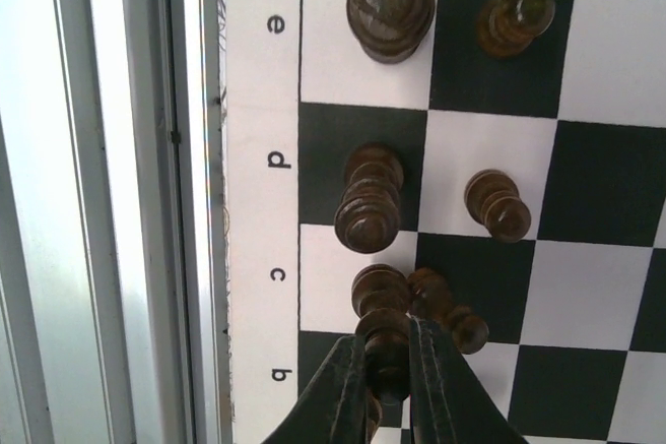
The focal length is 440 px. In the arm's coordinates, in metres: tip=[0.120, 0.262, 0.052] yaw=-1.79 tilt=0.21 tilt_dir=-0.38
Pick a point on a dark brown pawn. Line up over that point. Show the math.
Dark brown pawn: pixel (500, 210)
Spot straight below the gripper: (393, 306)
Offset right in the image ≈ 0.026 m
Offset up in the image ≈ 0.028 m
Image right, in the arm's axes = (cos(yaw), sin(yaw)) = (cos(-1.79), sin(-1.79)) = (-0.217, -0.976)
Image up, in the arm's axes = (-sin(yaw), cos(yaw)) = (0.976, -0.217)
Move = offset right * image right + offset up * image up = 0.026 * (-0.217, -0.976) + 0.028 * (0.976, -0.217) = (0.022, -0.031) m
Target = tip + move = (0.120, 0.262) + (0.022, -0.031) = (0.142, 0.231) m
Length of the move = sqrt(0.022^2 + (-0.031)^2) = 0.038 m
Lined up already (within 0.02 m)? 0.038 >= 0.02, so no
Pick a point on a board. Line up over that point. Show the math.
Board: pixel (643, 121)
Spot straight below the gripper: (393, 306)
Offset right in the image ≈ 0.073 m
Offset up in the image ≈ 0.048 m
Image right, in the arm's axes = (cos(yaw), sin(yaw)) = (cos(-1.79), sin(-1.79)) = (-0.217, -0.976)
Image up, in the arm's axes = (-sin(yaw), cos(yaw)) = (0.976, -0.217)
Move = offset right * image right + offset up * image up = 0.073 * (-0.217, -0.976) + 0.048 * (0.976, -0.217) = (0.031, -0.082) m
Target = tip + move = (0.120, 0.262) + (0.031, -0.082) = (0.151, 0.180) m
Length of the move = sqrt(0.031^2 + (-0.082)^2) = 0.088 m
Lined up already (within 0.02 m)? 0.088 >= 0.02, so no
